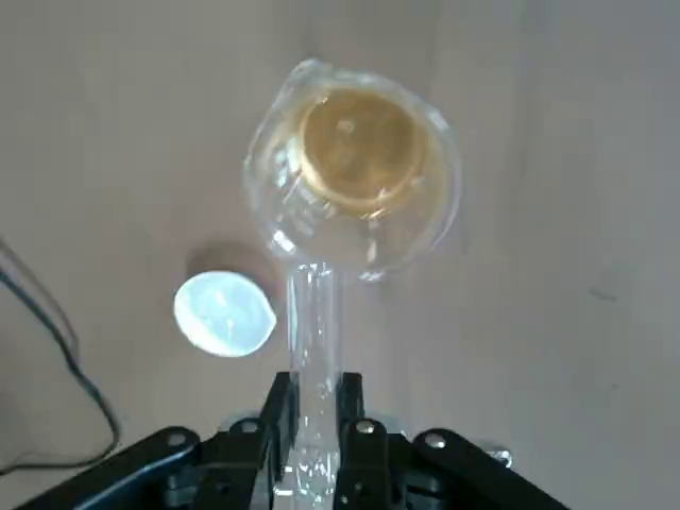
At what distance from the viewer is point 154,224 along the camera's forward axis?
0.274 meters

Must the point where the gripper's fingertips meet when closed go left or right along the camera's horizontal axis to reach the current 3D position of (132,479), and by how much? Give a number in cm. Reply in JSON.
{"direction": "left", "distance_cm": 3.8}

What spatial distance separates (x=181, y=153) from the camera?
0.250 m

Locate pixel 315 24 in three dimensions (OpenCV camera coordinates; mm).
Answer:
(-14, -122, 212)

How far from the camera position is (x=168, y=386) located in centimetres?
34.6

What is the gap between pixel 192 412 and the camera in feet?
1.178

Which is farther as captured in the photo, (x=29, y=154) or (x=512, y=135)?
(x=29, y=154)

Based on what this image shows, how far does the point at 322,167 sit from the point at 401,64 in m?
0.068

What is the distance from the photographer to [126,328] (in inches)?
12.57

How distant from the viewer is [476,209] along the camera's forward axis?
9.97 inches

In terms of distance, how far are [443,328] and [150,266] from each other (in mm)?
214

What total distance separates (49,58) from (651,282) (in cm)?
39.1

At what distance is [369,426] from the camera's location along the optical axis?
107 millimetres

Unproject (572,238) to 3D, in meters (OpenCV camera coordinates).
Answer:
(0.145, -0.014, 0.257)

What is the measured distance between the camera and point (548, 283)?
0.274 m

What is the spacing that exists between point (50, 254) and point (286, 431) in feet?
0.847

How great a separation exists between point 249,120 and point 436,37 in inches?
4.37

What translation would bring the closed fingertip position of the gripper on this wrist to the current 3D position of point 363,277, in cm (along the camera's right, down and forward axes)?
(2.3, -4.0, 11.3)

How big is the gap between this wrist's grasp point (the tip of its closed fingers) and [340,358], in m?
0.164

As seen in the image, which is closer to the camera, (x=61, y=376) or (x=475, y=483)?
(x=475, y=483)

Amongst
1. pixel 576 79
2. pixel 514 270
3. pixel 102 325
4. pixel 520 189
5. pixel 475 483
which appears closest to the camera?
pixel 475 483

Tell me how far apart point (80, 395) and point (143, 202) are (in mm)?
208

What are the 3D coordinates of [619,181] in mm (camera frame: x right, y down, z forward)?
(162, -47, 238)

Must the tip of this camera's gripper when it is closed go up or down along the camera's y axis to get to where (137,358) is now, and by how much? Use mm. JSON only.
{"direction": "down", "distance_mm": 29}

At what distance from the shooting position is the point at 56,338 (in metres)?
0.329

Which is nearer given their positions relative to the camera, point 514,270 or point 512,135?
point 512,135

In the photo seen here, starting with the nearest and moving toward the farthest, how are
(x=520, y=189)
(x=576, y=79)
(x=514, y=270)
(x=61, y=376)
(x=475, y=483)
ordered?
(x=475, y=483) → (x=576, y=79) → (x=520, y=189) → (x=514, y=270) → (x=61, y=376)
